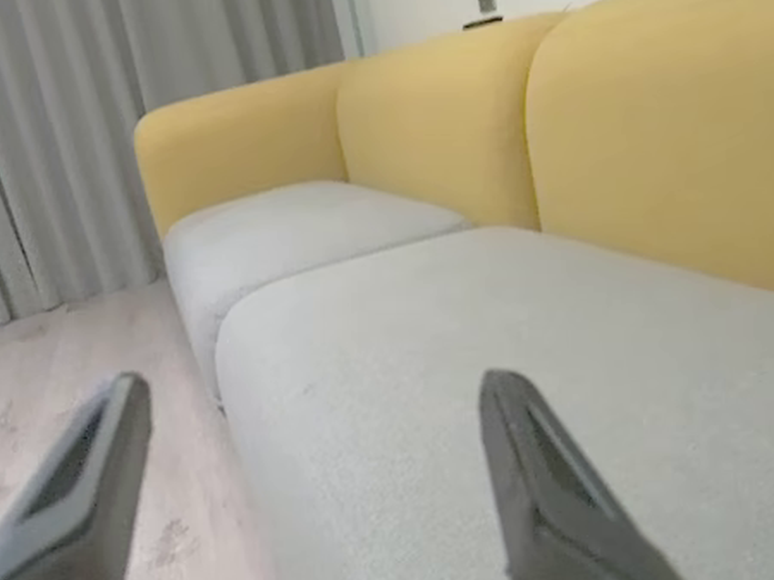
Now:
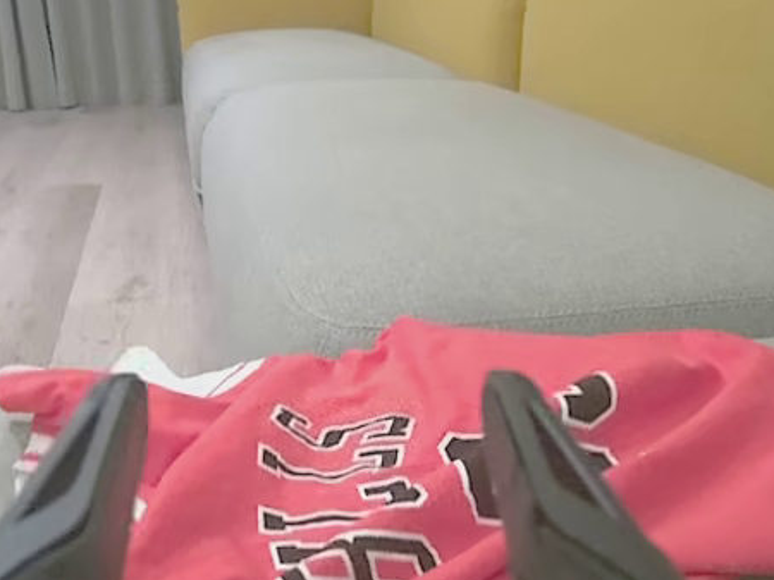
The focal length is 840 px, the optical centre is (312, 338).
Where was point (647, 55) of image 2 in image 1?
[708, 181]
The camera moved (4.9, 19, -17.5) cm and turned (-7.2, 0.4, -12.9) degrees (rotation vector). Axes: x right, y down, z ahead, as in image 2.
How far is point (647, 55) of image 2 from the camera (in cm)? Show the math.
Same point in image 1: (708, 181)
Lens distortion: small
Corrected for the turn = (708, 181) rotated by (7.2, -0.4, 12.9) degrees = (748, 166)
Shift in y = 166 - 55 = 111 px
Pixels from centre = 166 - 338 = -172 px
Depth = (focal length * move down - pixels from centre * move ahead) / shift = (840 * 19 - (-172) * (-17.5)) / 111 = (15960 - 3010) / 111 = 12950 / 111 = 116.7 cm
